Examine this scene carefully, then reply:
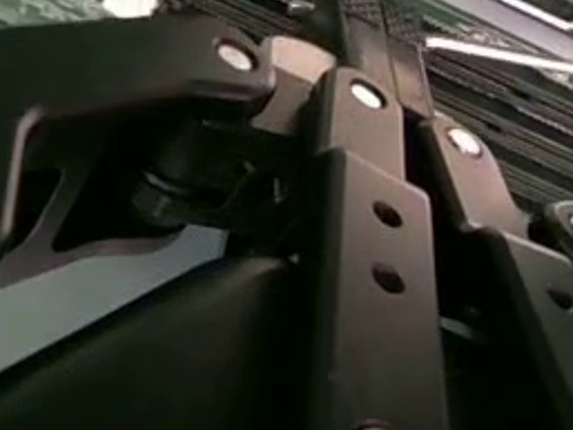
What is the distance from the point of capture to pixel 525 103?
0.18m

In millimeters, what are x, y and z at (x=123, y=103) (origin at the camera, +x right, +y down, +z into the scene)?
(-17, -12, 93)

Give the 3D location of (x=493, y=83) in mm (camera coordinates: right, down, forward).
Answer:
(42, -27, 176)

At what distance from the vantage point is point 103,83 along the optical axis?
0.306 feet

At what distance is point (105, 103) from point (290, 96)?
3.3cm

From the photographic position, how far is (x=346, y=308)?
0.253ft

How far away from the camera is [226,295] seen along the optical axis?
0.08 meters

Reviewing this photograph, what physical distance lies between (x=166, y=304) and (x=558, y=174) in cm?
13.1

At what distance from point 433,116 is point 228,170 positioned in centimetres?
3.4

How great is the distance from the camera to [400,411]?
0.230 ft

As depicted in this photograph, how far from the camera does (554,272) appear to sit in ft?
0.32

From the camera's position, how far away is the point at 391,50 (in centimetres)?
13.7

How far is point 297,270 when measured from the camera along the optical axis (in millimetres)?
89

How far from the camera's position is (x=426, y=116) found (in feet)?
0.41

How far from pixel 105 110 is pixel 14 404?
36mm

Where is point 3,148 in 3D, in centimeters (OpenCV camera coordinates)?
(-2.5, -0.6, 7.9)

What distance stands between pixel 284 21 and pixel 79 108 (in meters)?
0.09
